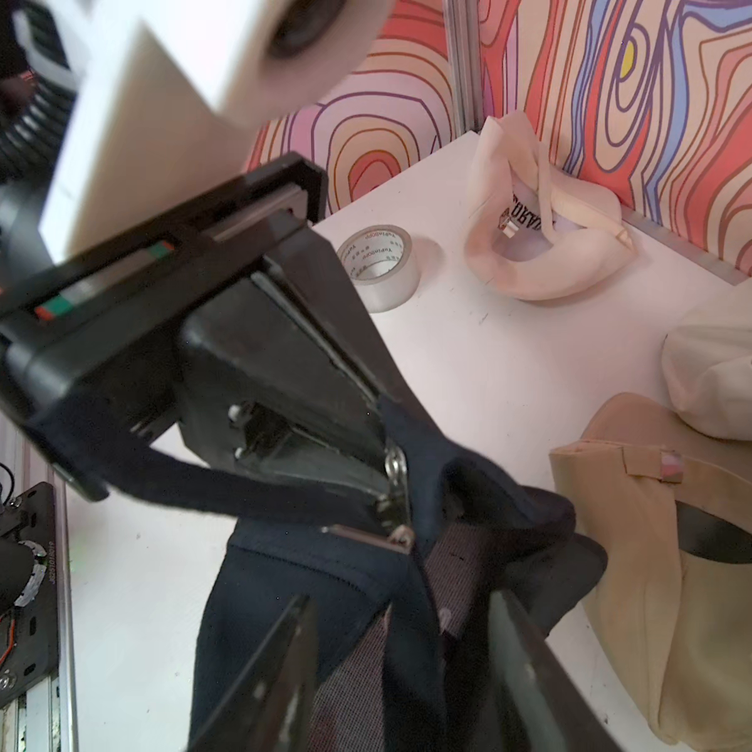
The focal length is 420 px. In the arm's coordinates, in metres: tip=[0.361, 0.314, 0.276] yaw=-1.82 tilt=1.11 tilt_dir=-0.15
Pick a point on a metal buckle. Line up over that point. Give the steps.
Metal buckle: at (396, 478)
Where the gripper would land: (472, 680)
Error right in the picture ≈ 0.000 m
Error up in the picture ≈ 0.024 m
Picture right, in the arm's axes = (cos(yaw), sin(yaw)) = (cos(-1.82), sin(-1.82)) = (-0.247, -0.969)
Picture up, in the arm's axes = (-sin(yaw), cos(yaw)) = (0.969, -0.247)
Move = error right × picture right + error up × picture up = 0.000 × (-0.247, -0.969) + 0.024 × (0.969, -0.247) = (0.023, -0.006) m
New position = tip + move = (0.361, 0.314) + (0.023, -0.006) = (0.384, 0.308) m
Distance to move = √(0.023² + (-0.006)²) = 0.024 m
Lined up before moving (within 0.02 m)? 0.024 ≥ 0.02, so no
